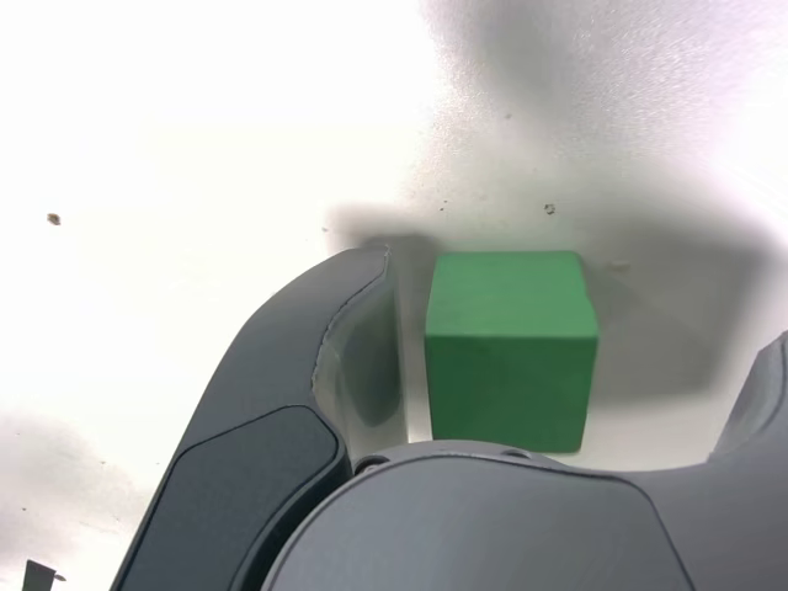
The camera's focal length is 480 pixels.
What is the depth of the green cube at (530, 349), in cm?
10.5
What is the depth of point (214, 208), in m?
0.15
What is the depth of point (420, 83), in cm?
11.9
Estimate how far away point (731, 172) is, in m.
0.12
